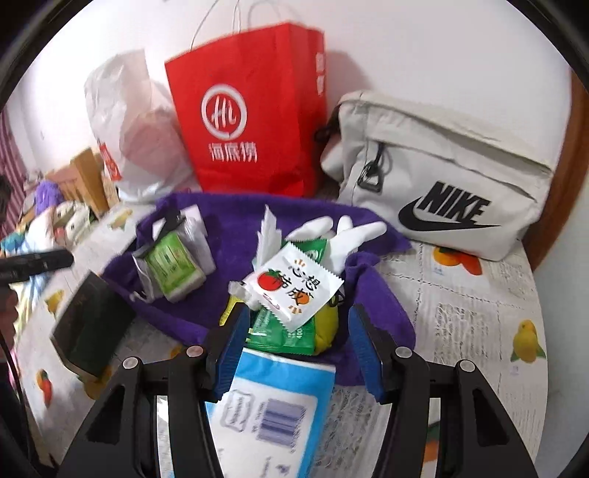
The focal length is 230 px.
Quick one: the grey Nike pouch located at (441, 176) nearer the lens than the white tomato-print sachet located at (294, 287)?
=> no
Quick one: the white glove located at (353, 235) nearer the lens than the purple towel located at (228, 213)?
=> yes
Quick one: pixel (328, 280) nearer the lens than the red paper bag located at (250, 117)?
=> yes
